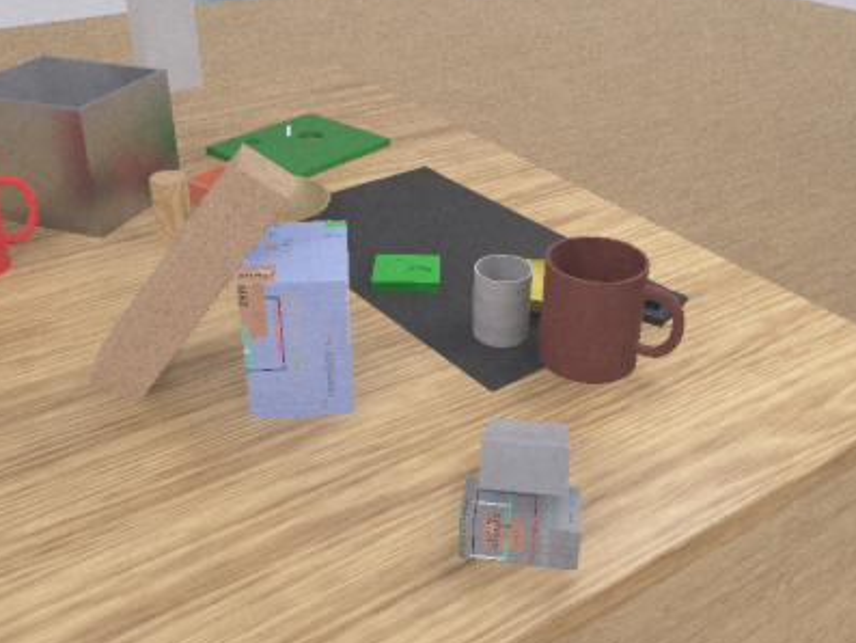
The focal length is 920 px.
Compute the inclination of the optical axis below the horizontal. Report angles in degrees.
32
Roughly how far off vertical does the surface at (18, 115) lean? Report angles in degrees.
1
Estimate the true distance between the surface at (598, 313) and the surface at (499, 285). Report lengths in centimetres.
9.4
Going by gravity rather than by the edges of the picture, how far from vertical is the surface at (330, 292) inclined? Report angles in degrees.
2
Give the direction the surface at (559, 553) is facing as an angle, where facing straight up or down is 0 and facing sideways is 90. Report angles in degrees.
90
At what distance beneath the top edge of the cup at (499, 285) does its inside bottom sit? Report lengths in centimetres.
6.4
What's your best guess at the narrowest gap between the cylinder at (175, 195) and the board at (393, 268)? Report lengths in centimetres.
20.7
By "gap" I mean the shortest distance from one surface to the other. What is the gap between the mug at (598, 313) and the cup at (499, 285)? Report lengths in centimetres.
1.4
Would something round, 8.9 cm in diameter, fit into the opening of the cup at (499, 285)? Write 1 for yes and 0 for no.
0
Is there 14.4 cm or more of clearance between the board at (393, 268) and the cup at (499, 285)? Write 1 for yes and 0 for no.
0
